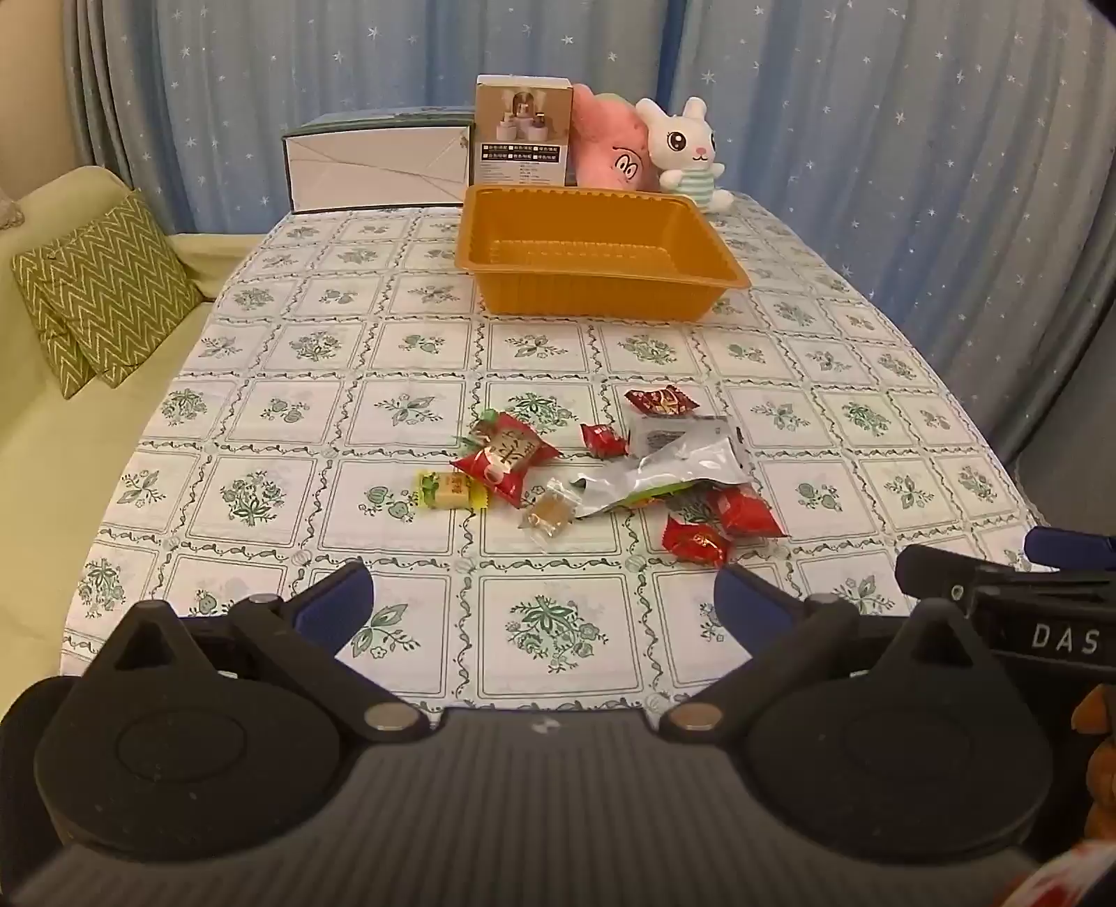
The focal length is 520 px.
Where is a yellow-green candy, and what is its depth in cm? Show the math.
Pixel: (450, 490)
Opposite edges: (415, 487), (492, 492)
Apparent size = √((492 - 415)² + (492 - 487)²) = 77 px
True size ≈ 4.9 cm
Depth = focal length × true size / apparent size = 520 × 4.9 / 77 = 33.1 cm
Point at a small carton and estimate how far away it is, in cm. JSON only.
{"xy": [524, 133], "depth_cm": 63.0}
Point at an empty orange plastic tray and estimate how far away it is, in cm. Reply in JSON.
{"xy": [593, 280], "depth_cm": 44.0}
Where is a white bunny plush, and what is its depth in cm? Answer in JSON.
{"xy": [688, 154], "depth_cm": 63.7}
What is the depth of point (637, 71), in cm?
72.1
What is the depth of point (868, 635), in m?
0.079
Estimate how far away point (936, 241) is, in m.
0.851
